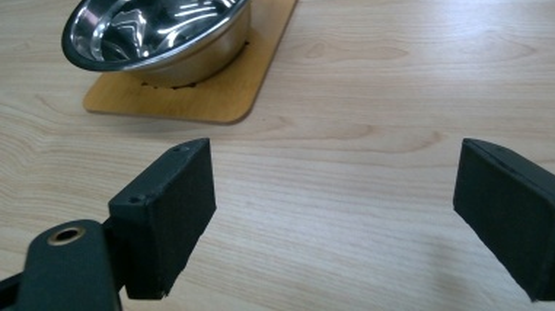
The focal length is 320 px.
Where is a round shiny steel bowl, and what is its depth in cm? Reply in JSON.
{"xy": [158, 25], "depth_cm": 24.3}
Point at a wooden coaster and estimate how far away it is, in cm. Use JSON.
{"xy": [217, 102], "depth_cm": 20.1}
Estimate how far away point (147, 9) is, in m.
0.241
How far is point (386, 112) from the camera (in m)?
0.173
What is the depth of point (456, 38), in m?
0.190
